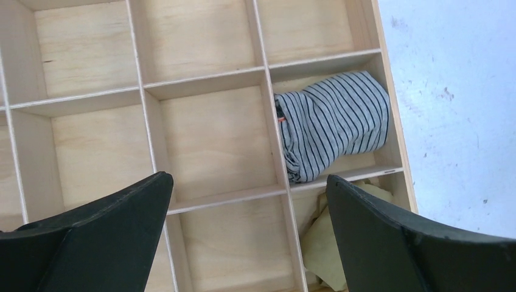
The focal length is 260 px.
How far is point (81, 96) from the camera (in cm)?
22.4
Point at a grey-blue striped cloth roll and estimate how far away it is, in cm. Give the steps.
Pixel: (332, 115)
Edge pixels: (283, 140), (389, 106)
Apparent size = √((389 − 283)² + (140 − 106)²) = 111 px
True size ≈ 10.2 cm
Distance from the camera = focal length × true size ÷ apparent size = 260 × 10.2 ÷ 111 = 23.9 cm
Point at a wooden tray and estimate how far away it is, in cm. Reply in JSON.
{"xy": [142, 79], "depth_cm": 22.8}
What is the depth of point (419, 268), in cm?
6.3
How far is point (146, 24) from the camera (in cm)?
26.9
